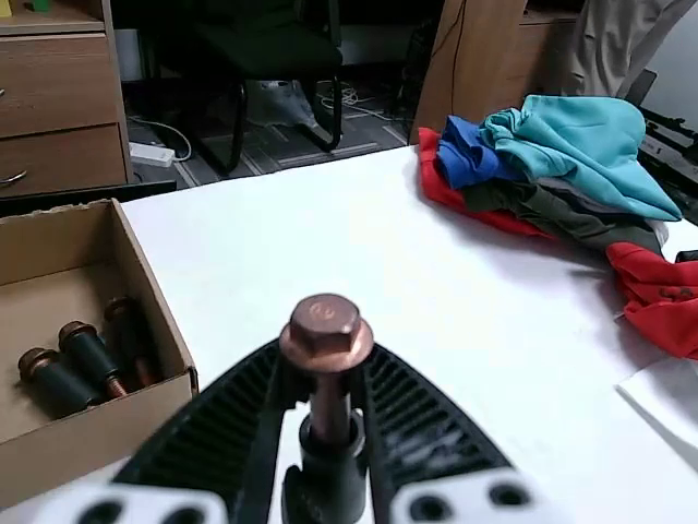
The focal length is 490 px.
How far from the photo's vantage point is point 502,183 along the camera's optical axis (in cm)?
45.7

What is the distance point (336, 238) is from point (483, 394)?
0.18 m

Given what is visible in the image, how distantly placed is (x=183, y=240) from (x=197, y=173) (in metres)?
1.64

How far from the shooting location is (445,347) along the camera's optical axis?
1.163ft

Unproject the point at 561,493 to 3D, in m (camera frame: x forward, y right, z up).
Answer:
(0.282, 0.121, -0.132)

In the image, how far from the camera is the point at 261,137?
229.3 cm

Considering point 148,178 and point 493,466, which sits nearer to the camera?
point 493,466

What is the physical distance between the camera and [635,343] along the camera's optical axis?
38.4cm

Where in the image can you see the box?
(147, 296)

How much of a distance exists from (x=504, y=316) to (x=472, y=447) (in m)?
0.32

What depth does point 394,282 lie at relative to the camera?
40.0 centimetres

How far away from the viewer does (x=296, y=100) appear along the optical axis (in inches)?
105.19

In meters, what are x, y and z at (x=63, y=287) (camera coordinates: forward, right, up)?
(0.334, -0.193, -0.017)

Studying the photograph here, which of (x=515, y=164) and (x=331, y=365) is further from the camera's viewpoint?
(x=515, y=164)

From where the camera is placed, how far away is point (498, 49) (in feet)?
6.66

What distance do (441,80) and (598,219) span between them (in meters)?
2.08

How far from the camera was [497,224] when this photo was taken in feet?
1.55

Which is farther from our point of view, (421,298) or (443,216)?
(443,216)
